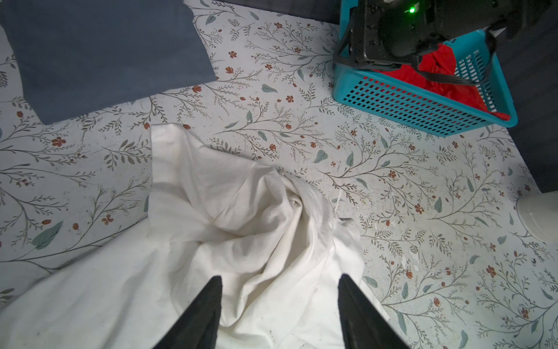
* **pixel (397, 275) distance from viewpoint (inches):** 12.4
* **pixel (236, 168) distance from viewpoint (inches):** 11.6
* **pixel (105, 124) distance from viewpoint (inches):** 11.4
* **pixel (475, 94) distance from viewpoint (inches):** 15.4
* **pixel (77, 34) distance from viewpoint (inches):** 11.7
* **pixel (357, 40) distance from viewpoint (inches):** 9.3
